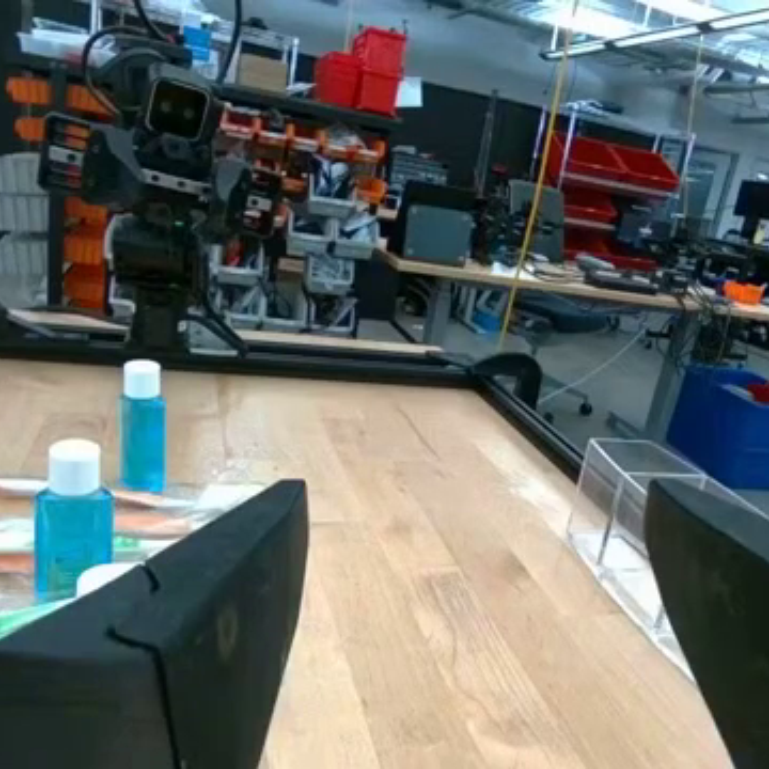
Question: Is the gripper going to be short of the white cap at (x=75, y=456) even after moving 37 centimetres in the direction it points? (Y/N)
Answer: N

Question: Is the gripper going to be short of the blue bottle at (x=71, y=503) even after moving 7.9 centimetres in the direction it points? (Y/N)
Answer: Y

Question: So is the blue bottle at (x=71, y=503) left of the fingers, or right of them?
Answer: left

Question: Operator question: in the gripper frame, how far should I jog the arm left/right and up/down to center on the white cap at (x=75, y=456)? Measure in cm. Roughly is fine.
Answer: 17 centimetres left, 9 centimetres down

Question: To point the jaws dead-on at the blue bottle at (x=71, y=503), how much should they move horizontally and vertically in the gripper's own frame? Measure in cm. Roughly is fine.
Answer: 17 centimetres left, 11 centimetres down

